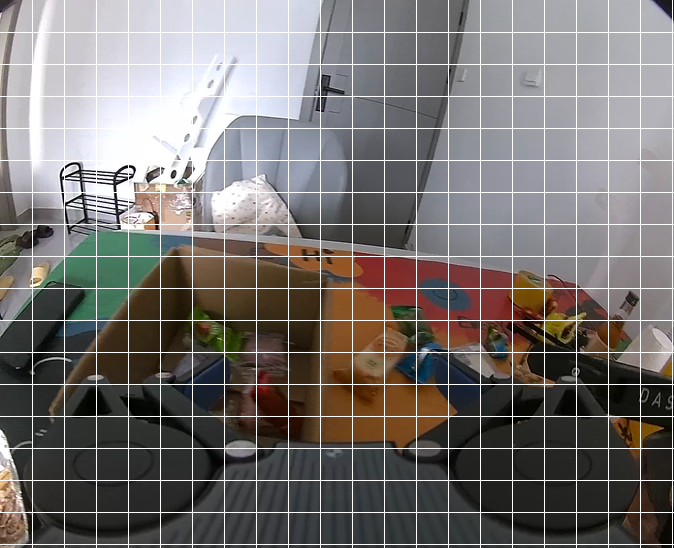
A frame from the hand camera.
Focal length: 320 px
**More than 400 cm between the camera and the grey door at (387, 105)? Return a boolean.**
False

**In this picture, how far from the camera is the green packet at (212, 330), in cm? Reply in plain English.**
Its depth is about 28 cm.

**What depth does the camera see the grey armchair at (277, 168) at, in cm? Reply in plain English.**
It's roughly 102 cm from the lens.

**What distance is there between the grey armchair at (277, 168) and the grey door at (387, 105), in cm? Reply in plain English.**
Somewhere around 108 cm.

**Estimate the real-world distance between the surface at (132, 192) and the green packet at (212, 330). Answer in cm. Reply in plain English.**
roughly 181 cm

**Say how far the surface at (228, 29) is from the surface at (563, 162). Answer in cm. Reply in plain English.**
It's about 183 cm.

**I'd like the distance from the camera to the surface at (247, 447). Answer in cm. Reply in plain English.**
It's about 6 cm away.

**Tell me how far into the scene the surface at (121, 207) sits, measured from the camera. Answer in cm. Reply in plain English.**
That's 161 cm.

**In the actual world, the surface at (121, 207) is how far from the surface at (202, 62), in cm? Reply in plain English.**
It's about 102 cm.

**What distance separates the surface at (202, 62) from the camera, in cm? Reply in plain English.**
140 cm or so.

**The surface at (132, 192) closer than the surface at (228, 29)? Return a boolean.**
False

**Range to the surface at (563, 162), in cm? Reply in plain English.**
Estimated at 80 cm.

